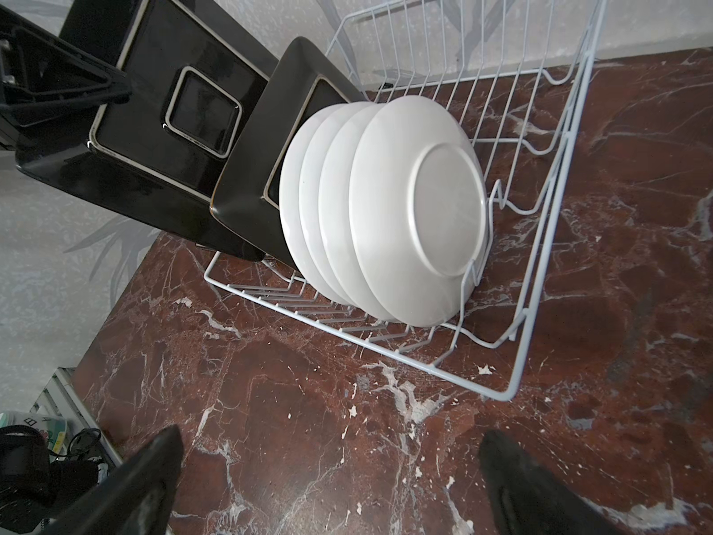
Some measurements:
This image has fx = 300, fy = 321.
Question: Tell me how far it is between the spot at pixel (324, 277) and the spot at pixel (678, 88). Give it in inches.
Answer: Around 16.8 inches.

Question: Camera distance of the spot at pixel (678, 88) (inches)?
Answer: It's about 14.3 inches away.

Question: From the spot at pixel (83, 415), how far is the spot at pixel (88, 210) (inches)?
Answer: Just about 15.2 inches.

Question: How far does the spot at pixel (124, 420) sit from the spot at pixel (16, 401) (inches)?
Answer: ~12.7 inches

Question: 10 inches: is the spot at pixel (88, 210) farther than that from the camera?
Answer: Yes.

